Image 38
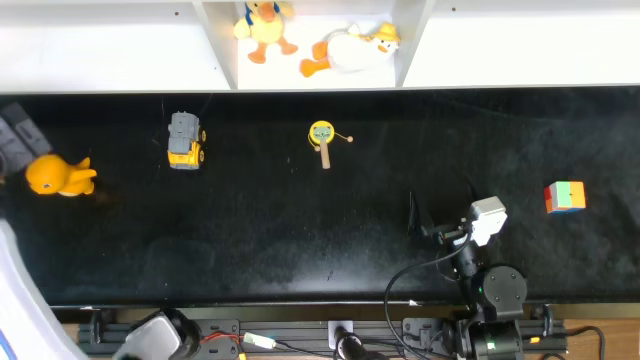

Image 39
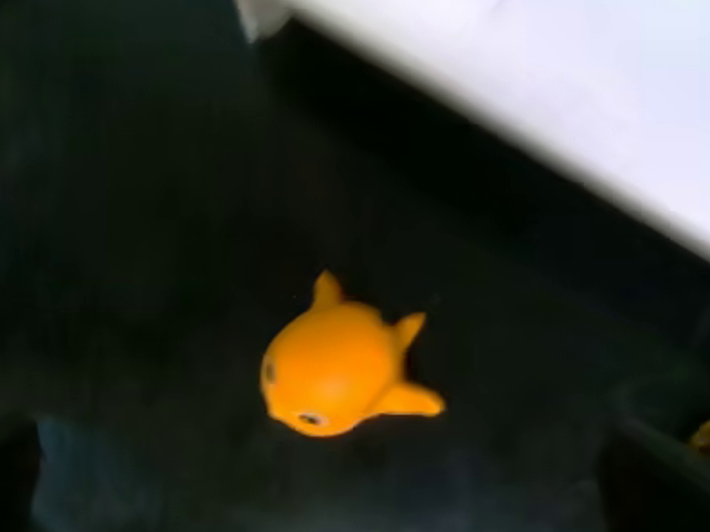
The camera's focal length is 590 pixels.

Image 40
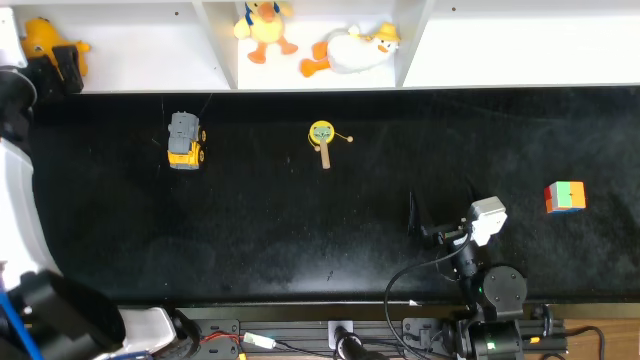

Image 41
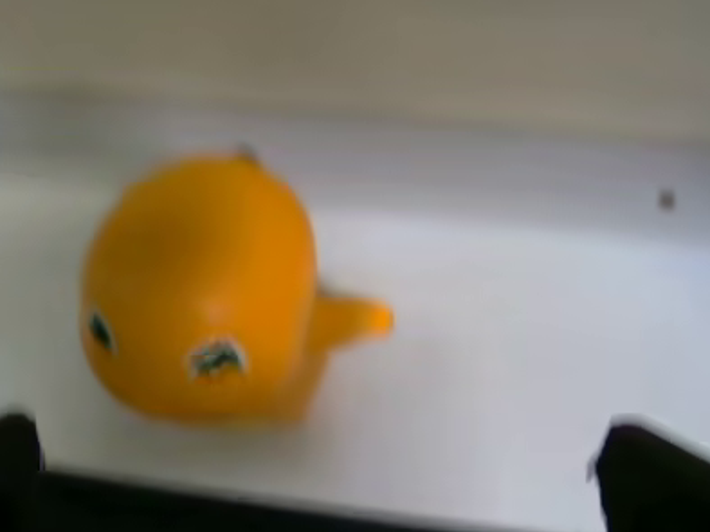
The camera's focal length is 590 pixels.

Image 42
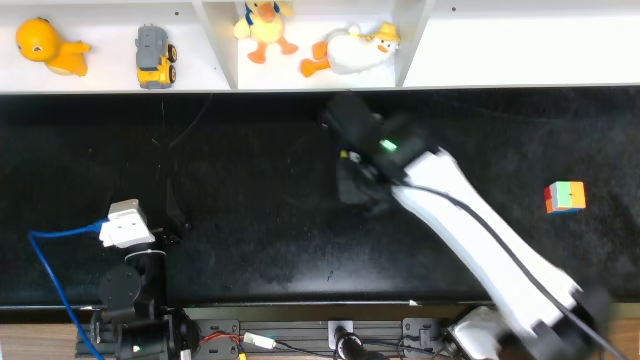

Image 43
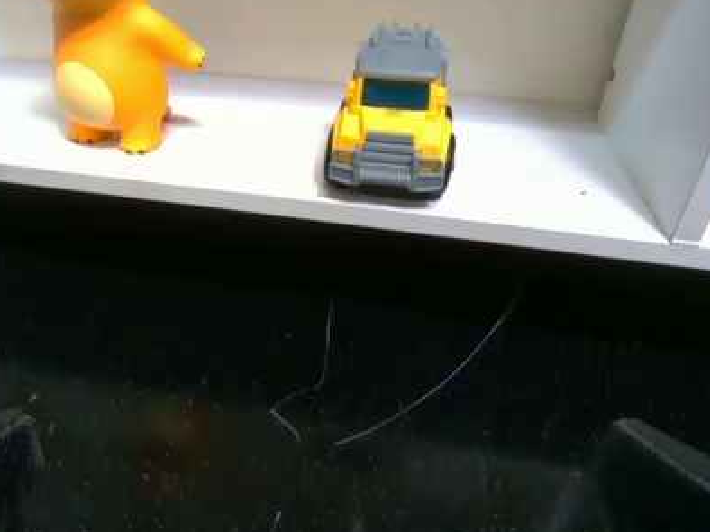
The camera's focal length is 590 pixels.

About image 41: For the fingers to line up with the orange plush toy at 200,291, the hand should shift 0.023 meters left.
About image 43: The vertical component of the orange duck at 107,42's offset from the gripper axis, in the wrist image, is 0.048 meters up.
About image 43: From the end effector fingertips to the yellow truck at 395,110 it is 0.212 meters.
